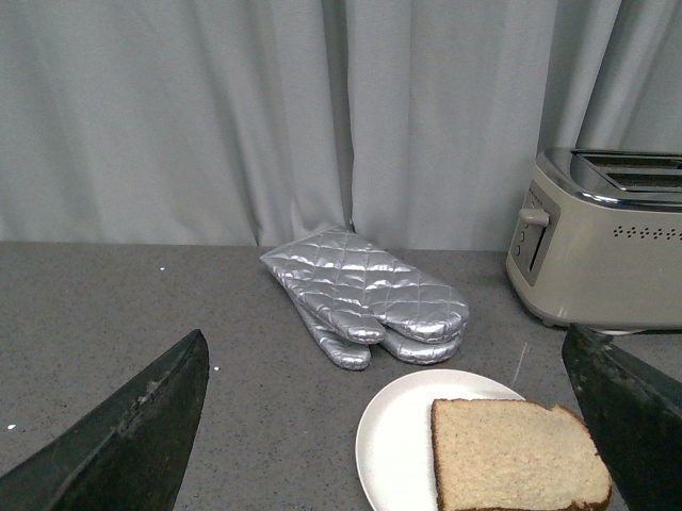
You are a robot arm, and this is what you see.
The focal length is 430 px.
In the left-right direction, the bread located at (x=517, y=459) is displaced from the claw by 5.6 inches right.
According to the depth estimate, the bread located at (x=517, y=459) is 14.3 inches from the camera.
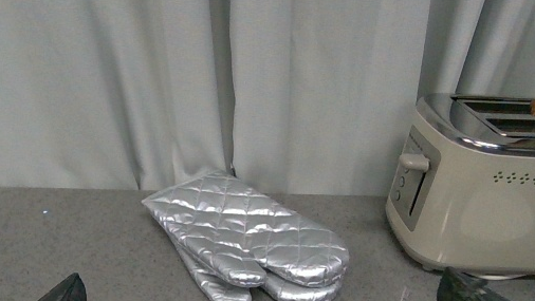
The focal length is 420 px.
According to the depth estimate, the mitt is 21.2 inches from the camera.
